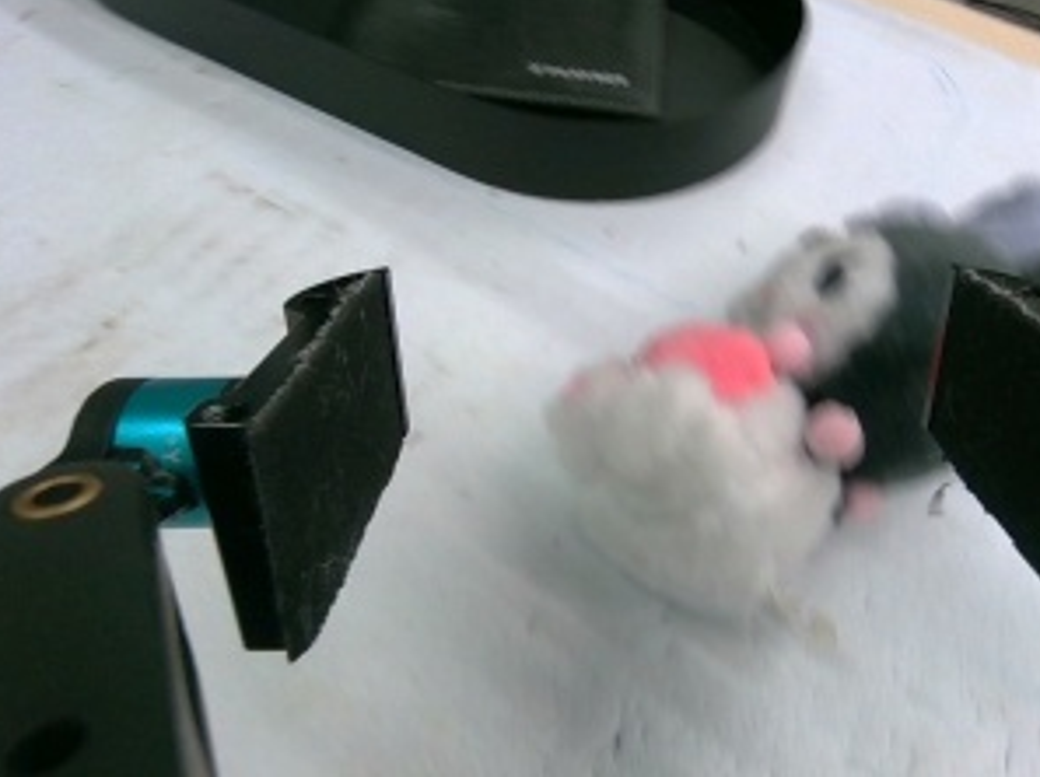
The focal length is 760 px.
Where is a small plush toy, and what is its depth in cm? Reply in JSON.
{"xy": [705, 460], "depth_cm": 12.8}
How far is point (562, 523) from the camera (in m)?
0.170
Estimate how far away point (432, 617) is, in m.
0.155
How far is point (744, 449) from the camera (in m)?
0.133
